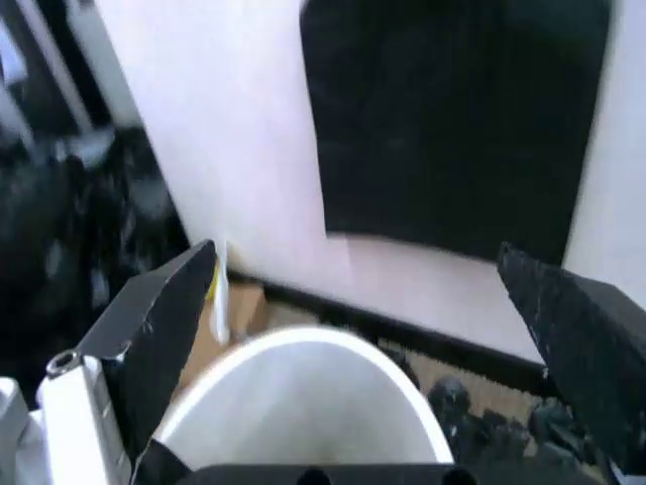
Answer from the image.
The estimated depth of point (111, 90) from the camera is 99.4 centimetres.
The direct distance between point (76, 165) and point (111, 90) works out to 34.4 centimetres.
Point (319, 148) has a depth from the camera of 46.9 centimetres.
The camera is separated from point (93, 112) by 102.0 centimetres.
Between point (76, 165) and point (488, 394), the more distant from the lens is point (76, 165).
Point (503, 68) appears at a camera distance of 32.1 centimetres.
